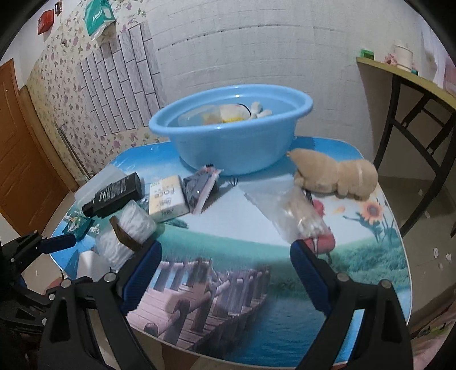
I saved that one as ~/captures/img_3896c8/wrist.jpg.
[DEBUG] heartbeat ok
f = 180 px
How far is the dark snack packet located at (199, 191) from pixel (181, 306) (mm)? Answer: 130 mm.
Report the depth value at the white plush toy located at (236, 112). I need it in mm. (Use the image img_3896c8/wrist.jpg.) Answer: 272 mm.
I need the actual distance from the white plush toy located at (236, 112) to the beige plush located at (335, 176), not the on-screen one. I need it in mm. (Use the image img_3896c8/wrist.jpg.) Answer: 188 mm.
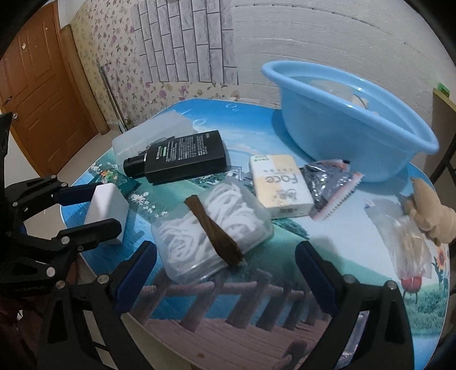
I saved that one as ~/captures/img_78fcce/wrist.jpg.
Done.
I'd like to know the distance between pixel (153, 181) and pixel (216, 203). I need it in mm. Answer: 90 mm.
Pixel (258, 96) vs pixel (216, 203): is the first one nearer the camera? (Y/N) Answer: N.
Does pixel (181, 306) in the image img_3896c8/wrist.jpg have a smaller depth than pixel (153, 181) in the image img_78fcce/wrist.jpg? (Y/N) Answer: Y.
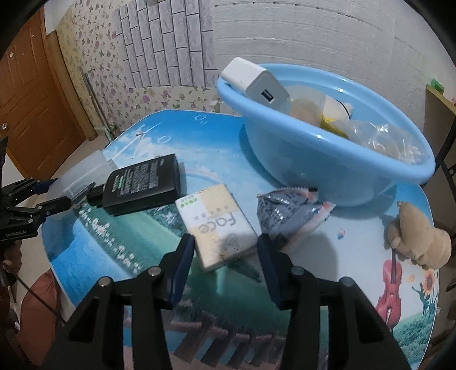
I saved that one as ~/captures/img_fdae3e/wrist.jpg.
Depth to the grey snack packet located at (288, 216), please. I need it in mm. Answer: 126 mm.
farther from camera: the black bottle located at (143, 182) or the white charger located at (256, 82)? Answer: The black bottle.
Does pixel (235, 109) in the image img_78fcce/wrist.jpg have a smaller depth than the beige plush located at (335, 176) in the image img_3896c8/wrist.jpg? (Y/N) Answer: N.
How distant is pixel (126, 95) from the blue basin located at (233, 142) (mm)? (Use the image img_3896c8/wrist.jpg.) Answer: 921 mm.
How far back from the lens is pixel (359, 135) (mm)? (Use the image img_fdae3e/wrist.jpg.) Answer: 114 mm.
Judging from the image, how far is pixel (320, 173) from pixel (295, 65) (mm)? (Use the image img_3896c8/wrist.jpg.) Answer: 630 mm.
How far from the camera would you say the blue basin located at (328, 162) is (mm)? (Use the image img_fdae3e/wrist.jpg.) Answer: 96 mm.
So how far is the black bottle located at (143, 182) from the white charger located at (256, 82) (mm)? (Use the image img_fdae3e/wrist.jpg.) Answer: 138 mm.
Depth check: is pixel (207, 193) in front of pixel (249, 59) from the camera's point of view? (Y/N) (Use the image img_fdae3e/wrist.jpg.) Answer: Y.
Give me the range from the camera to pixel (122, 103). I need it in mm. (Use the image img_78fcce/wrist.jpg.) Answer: 1162 mm.
